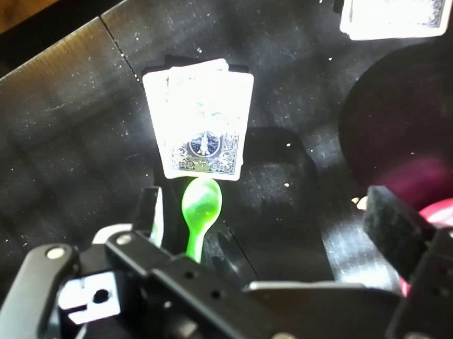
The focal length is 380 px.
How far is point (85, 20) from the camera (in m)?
0.286
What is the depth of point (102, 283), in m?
0.112
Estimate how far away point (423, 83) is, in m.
0.279
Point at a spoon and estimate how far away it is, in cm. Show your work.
Position in the image: (202, 208)
Endpoints: (182, 213), (213, 223)
Apparent size = √((213 − 182)² + (223 − 213)²) = 33 px
True size ≈ 2.8 cm
Distance from the camera = focal length × true size / apparent size = 380 × 2.8 / 33 = 32.2 cm
